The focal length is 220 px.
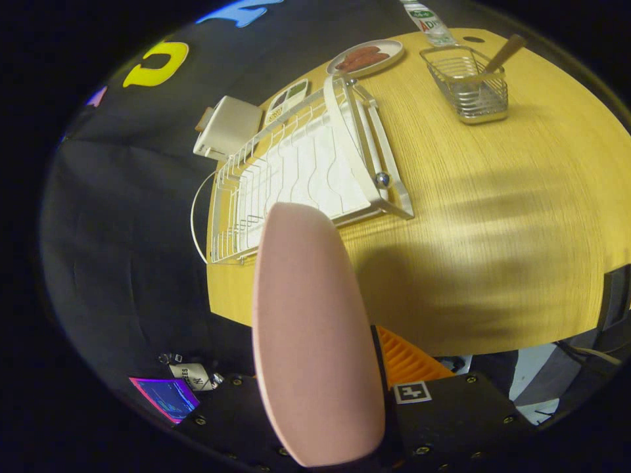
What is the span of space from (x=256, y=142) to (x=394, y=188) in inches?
12.11

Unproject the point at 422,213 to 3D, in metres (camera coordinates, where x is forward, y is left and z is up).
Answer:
(0.210, -0.114, 0.030)

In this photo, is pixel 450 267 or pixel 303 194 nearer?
pixel 450 267

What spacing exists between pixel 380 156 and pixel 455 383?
279 millimetres

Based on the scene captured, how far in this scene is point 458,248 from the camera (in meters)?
0.178

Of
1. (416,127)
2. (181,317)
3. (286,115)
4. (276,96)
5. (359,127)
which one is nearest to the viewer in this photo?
(359,127)

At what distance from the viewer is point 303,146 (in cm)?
37.1

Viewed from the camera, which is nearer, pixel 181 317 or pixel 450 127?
pixel 450 127

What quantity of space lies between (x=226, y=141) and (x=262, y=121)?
16.6 cm

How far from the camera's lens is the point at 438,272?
0.188m

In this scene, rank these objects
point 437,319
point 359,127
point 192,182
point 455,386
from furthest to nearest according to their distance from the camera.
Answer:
point 192,182, point 359,127, point 437,319, point 455,386

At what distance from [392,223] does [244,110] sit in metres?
0.583

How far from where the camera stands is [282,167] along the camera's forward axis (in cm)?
39.9

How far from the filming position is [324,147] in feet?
1.091

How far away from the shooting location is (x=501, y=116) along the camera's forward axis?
0.138 metres

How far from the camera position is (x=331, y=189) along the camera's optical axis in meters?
0.300

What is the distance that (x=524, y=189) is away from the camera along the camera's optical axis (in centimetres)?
13.2

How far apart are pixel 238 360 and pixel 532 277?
4.122 feet

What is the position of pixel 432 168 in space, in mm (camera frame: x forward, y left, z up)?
(208, -130, 92)

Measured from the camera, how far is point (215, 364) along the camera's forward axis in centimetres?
83.8

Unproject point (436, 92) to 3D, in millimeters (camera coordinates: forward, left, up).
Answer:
(209, -161, 252)

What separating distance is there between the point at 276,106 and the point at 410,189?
0.508 metres

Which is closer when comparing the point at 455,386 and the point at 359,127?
the point at 455,386
